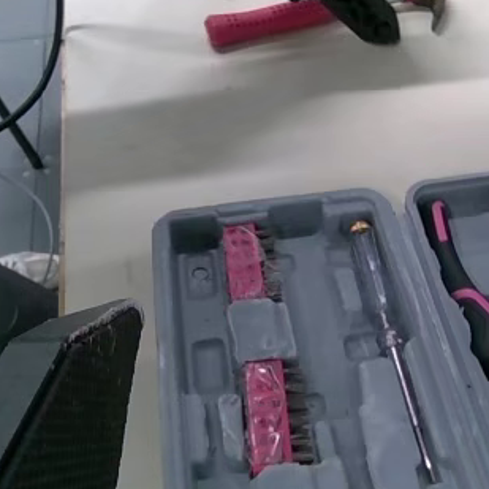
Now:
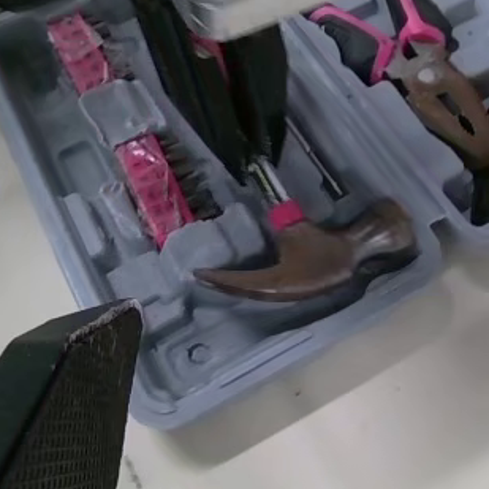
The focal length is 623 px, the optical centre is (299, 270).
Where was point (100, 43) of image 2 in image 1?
[262, 259]
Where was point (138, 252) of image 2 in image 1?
[233, 470]
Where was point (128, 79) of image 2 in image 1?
[276, 300]
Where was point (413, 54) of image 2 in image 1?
out of view
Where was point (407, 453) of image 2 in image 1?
out of view
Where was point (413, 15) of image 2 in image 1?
out of view
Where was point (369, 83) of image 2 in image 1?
out of view
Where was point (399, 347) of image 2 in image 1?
out of view
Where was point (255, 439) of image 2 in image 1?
out of view
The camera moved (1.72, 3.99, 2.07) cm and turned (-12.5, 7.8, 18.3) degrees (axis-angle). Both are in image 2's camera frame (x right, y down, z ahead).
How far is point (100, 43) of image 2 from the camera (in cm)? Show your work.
Match in image 1: (262, 259)
Lens distortion: small
With the camera's turn undone = (262, 259) rotated by (12.5, -7.8, -18.3) degrees = (151, 148)
Parallax in y = 148 - 43 = 105 px
Pixels from centre = 148 - 270 = -122 px
Depth = (focal length × move down - pixels from centre × move ahead) / parallax = (623 × 3.99 - (-122) × 2.07) / 105 = (2485.77 - (-252.54)) / 105 = 2738.31 / 105 = 26.1 cm
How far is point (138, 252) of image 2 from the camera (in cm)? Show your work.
Match in image 1: (233, 470)
Lens distortion: small
With the camera's turn undone = (233, 470) rotated by (12.5, -7.8, -18.3) degrees = (196, 355)
Parallax in y = 355 - 252 = 103 px
Pixels from centre = 355 - 270 = 85 px
Depth = (focal length × move down - pixels from centre × move ahead) / parallax = (623 × 3.99 - 85 × 2.07) / 103 = (2485.77 - 175.95) / 103 = 2309.82 / 103 = 22.4 cm
